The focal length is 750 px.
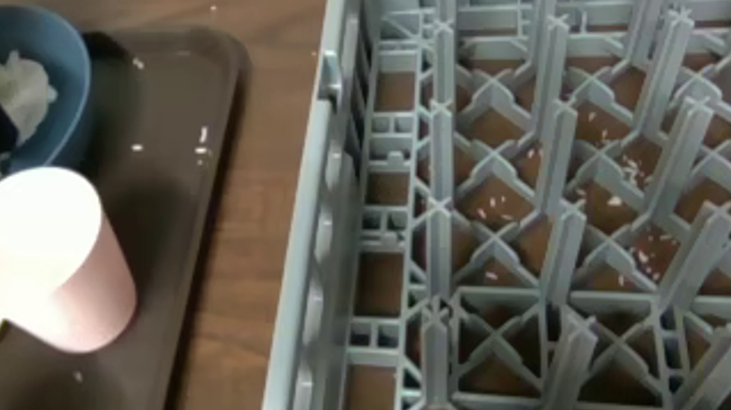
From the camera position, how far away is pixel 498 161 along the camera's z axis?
1.363 feet

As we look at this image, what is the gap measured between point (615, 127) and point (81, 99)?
1.011 feet

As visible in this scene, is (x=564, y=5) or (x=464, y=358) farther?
(x=564, y=5)

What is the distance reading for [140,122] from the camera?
0.48 m

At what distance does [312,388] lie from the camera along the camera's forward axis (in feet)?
1.01

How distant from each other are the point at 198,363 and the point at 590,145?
0.777 ft

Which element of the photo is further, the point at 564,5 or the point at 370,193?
the point at 564,5

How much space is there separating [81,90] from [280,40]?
141mm

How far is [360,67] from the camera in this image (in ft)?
1.45

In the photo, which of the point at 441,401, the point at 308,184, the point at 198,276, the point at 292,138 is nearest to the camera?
the point at 308,184

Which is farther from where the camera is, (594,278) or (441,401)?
(594,278)

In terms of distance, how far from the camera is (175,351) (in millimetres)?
380

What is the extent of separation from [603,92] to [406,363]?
19.1 cm

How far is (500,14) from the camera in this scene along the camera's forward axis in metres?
0.49

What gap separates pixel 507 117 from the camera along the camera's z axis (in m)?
0.45

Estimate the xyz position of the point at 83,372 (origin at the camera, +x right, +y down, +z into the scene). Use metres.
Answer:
(-0.152, 0.091, 0.383)

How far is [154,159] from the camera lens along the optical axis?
46.2 cm

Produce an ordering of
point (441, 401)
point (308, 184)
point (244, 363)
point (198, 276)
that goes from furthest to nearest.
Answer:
point (198, 276) > point (244, 363) > point (441, 401) > point (308, 184)

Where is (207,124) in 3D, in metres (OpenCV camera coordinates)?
(-0.103, -0.052, 0.474)

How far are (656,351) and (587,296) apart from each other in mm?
38

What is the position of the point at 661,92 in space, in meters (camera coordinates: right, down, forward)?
(0.149, -0.057, 0.407)

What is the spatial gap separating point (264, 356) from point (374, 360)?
2.29 inches

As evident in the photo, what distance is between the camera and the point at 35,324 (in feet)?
1.12
